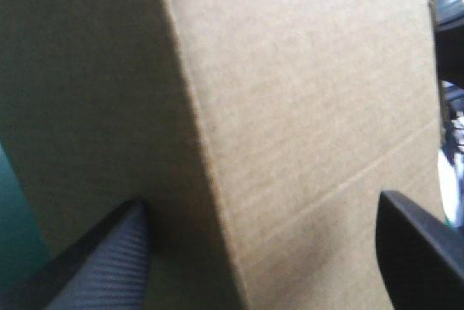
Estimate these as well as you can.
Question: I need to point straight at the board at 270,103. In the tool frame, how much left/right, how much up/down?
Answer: 0.1 inches right; 1.4 inches up.

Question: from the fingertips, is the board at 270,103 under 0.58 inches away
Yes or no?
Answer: No.

